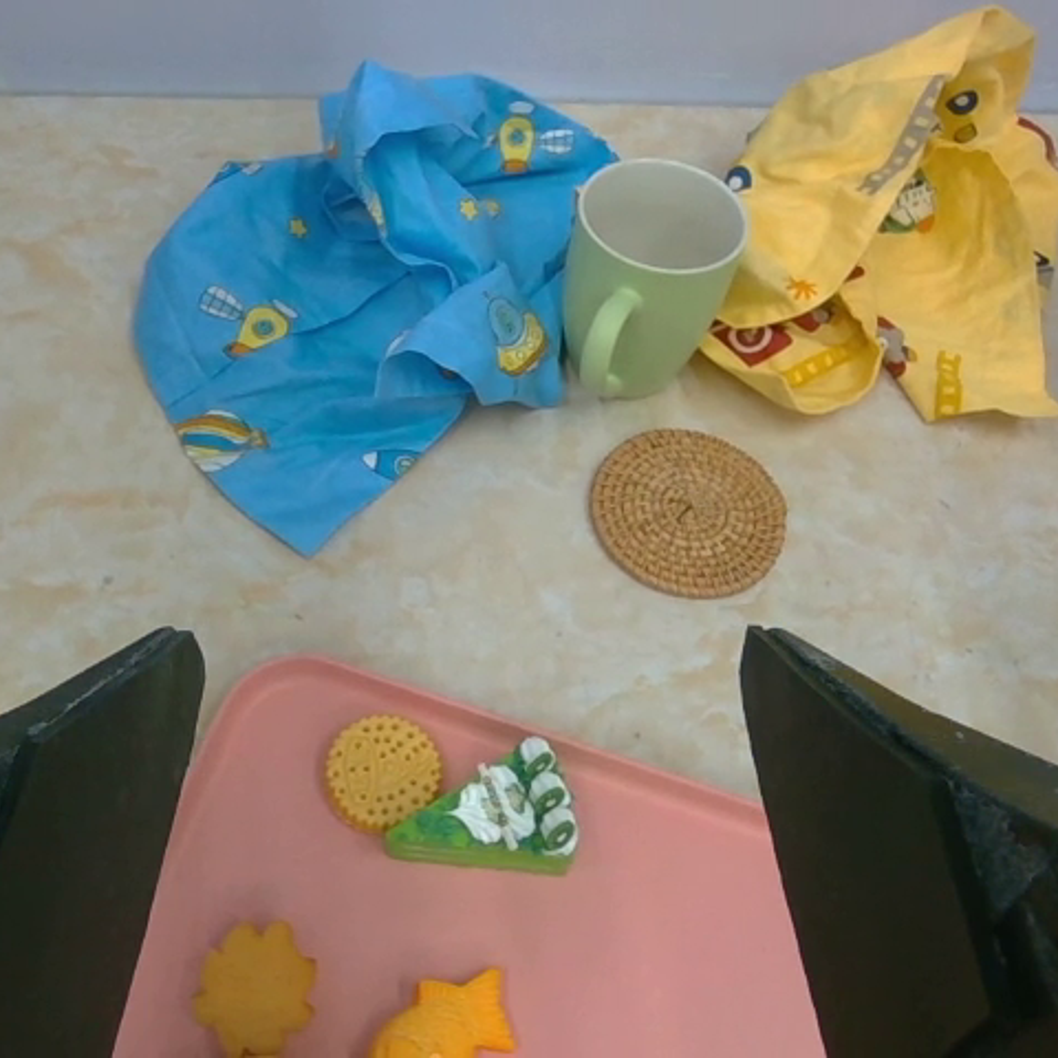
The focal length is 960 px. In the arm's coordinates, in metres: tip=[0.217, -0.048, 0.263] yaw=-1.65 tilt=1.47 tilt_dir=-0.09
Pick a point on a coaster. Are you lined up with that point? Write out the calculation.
Coaster: pixel (688, 508)
Going straight down, the gripper lands at: (424, 956)
Error right in the image ≈ 0.126 m
Error up in the image ≈ 0.209 m
Image right, in the arm's axes = (cos(yaw), sin(yaw)) = (cos(-1.65), sin(-1.65)) = (-0.079, -0.997)
Image up, in the arm's axes = (-sin(yaw), cos(yaw)) = (0.997, -0.079)
Move = error right * image right + error up * image up = 0.126 * (-0.079, -0.997) + 0.209 * (0.997, -0.079) = (0.198, -0.142) m
New position = tip + move = (0.217, -0.048) + (0.198, -0.142) = (0.415, -0.190) m
Distance to move = sqrt(0.198^2 + (-0.142)^2) = 0.244 m
Lined up (within 0.02 m)? 0.244 >= 0.02, so no
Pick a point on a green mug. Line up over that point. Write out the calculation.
Green mug: pixel (662, 225)
Going straight down, the gripper lands at: (424, 956)
Error right in the image ≈ 0.109 m
Error up in the image ≈ 0.330 m
Image right, in the arm's axes = (cos(yaw), sin(yaw)) = (cos(-1.65), sin(-1.65)) = (-0.079, -0.997)
Image up, in the arm's axes = (-sin(yaw), cos(yaw)) = (0.997, -0.079)
Move = error right * image right + error up * image up = 0.109 * (-0.079, -0.997) + 0.330 * (0.997, -0.079) = (0.320, -0.135) m
New position = tip + move = (0.217, -0.048) + (0.320, -0.135) = (0.537, -0.183) m
Distance to move = sqrt(0.320^2 + (-0.135)^2) = 0.347 m
Already lined up (within 0.02 m)? 0.347 >= 0.02, so no
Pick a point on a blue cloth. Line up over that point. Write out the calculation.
Blue cloth: pixel (351, 287)
Going straight down, the gripper lands at: (424, 956)
Error right in the image ≈ -0.050 m
Error up in the image ≈ 0.335 m
Image right, in the arm's axes = (cos(yaw), sin(yaw)) = (cos(-1.65), sin(-1.65)) = (-0.079, -0.997)
Image up, in the arm's axes = (-sin(yaw), cos(yaw)) = (0.997, -0.079)
Move = error right * image right + error up * image up = -0.050 * (-0.079, -0.997) + 0.335 * (0.997, -0.079) = (0.338, 0.023) m
New position = tip + move = (0.217, -0.048) + (0.338, 0.023) = (0.555, -0.025) m
Distance to move = sqrt(0.338^2 + 0.023^2) = 0.339 m
Already lined up (within 0.02 m)? 0.339 >= 0.02, so no
